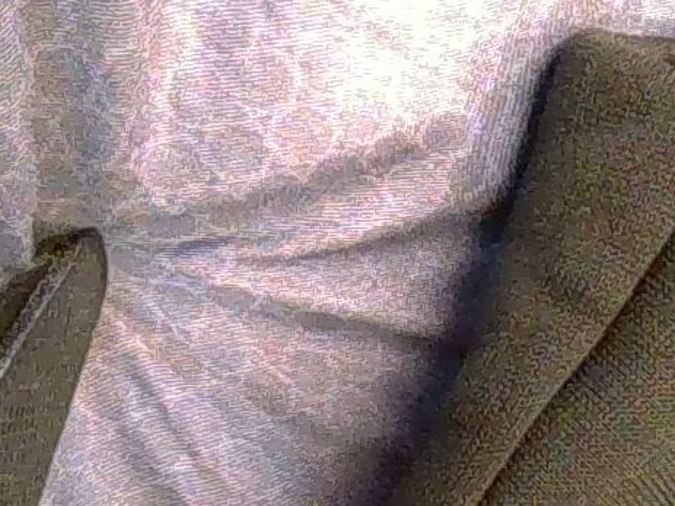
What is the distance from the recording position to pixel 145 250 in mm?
121

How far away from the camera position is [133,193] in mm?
114

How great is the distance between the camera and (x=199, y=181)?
11.6 cm

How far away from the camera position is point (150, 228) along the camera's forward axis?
11.8 cm

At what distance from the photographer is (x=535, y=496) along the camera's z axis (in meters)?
0.12

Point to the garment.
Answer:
(672, 480)

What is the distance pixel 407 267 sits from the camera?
0.13 m
